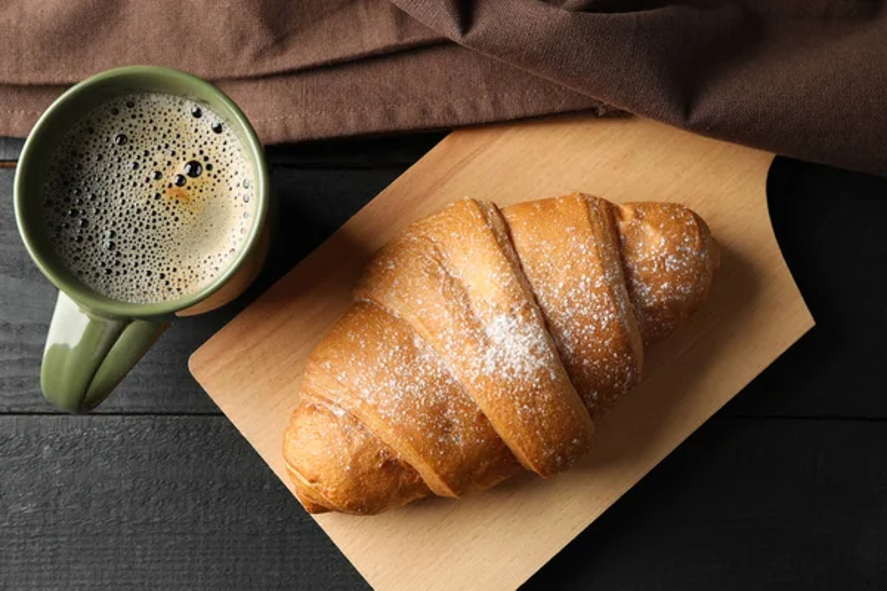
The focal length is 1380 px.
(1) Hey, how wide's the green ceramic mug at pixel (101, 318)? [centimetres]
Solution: Probably around 7.9 centimetres.
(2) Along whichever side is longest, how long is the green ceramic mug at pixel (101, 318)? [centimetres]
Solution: Roughly 11.5 centimetres at its longest.
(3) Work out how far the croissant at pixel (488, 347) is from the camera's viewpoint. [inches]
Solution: Close to 18.2 inches.
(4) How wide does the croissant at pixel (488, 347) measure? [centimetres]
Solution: Around 9.8 centimetres, I'd say.
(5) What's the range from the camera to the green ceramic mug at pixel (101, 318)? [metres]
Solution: I'd estimate 0.460 metres.
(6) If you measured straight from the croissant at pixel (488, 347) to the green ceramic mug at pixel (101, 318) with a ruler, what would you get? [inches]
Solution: Looks like 5.1 inches.
